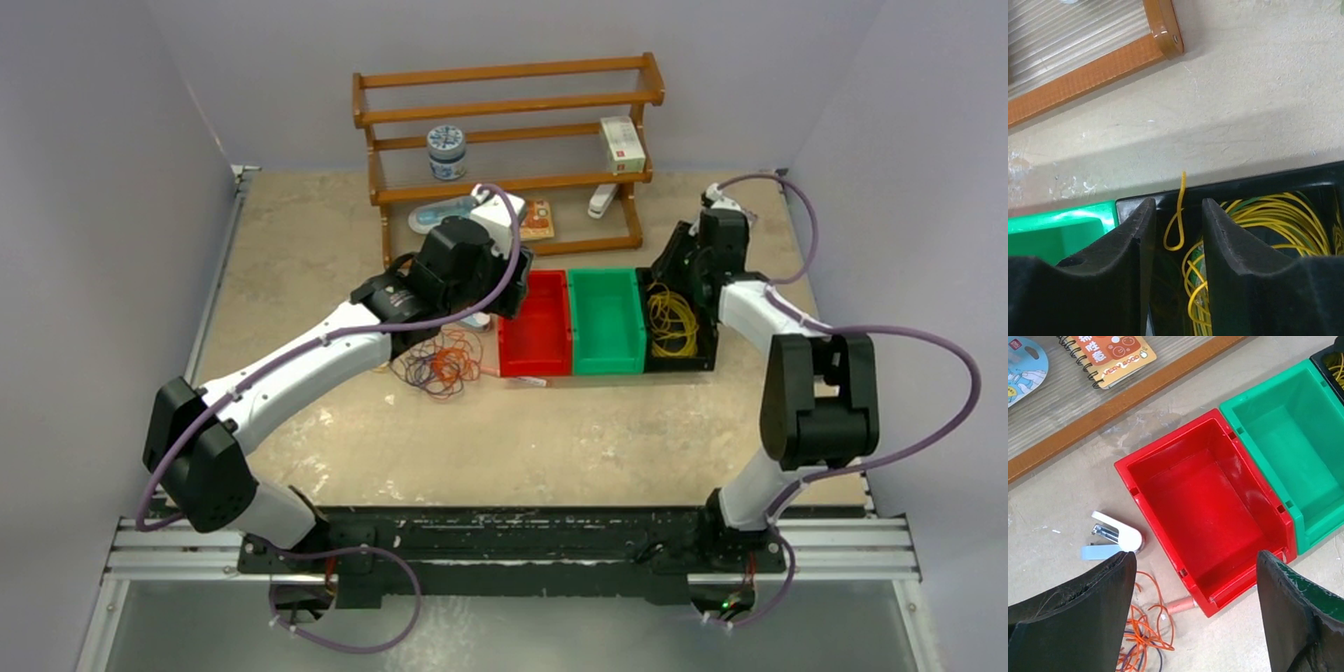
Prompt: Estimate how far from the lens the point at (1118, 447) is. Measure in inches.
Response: roughly 15.1 in

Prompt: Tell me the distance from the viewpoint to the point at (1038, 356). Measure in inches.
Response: roughly 15.1 in

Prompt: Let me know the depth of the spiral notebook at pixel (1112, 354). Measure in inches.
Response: roughly 14.7 in

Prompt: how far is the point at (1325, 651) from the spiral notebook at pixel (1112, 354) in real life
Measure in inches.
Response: roughly 15.5 in

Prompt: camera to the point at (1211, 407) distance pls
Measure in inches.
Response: roughly 15.4 in

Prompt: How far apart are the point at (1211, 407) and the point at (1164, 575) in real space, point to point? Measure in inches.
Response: roughly 8.7 in

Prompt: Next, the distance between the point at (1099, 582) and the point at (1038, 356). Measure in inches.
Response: roughly 14.8 in

